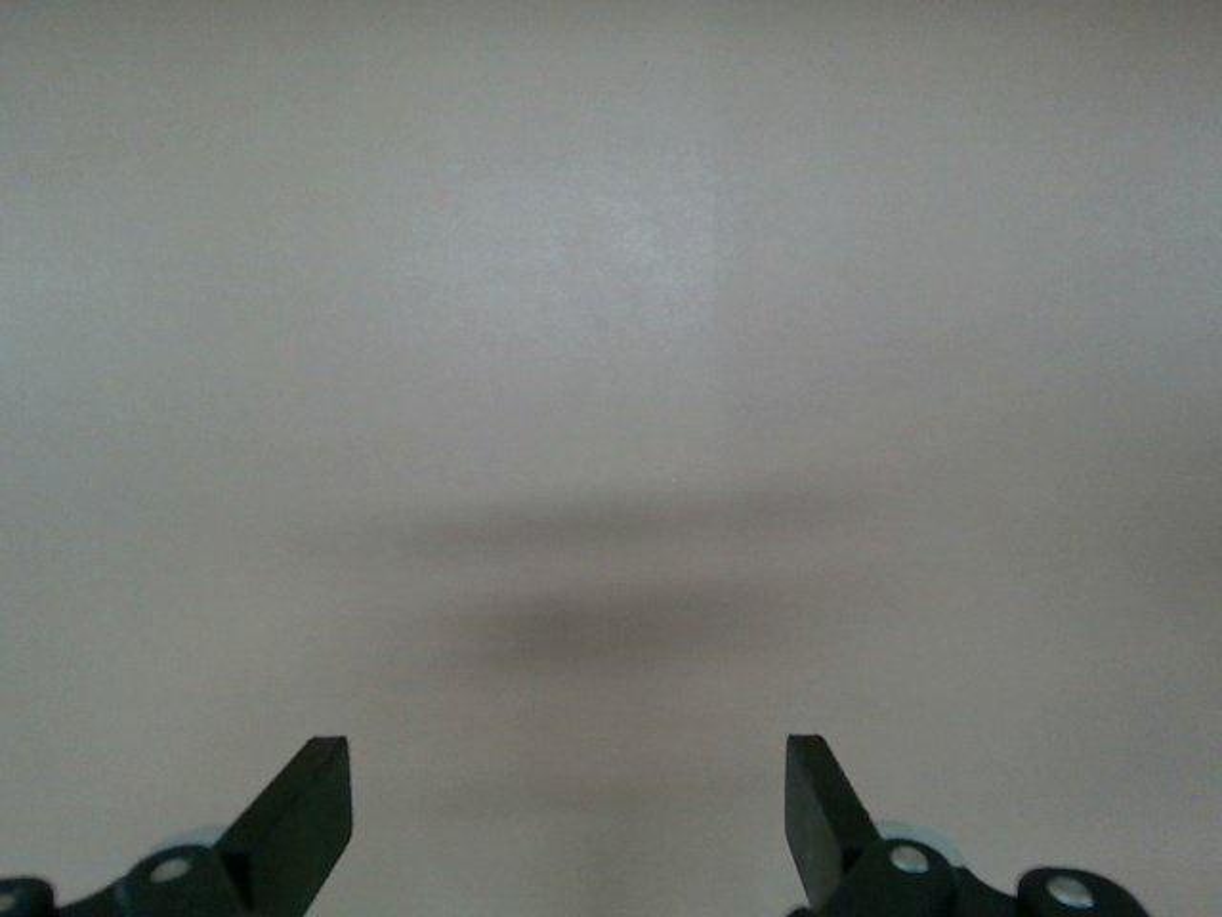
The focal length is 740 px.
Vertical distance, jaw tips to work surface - 0.384 m.
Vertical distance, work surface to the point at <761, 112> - 0.000 m.
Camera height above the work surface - 0.538 m.
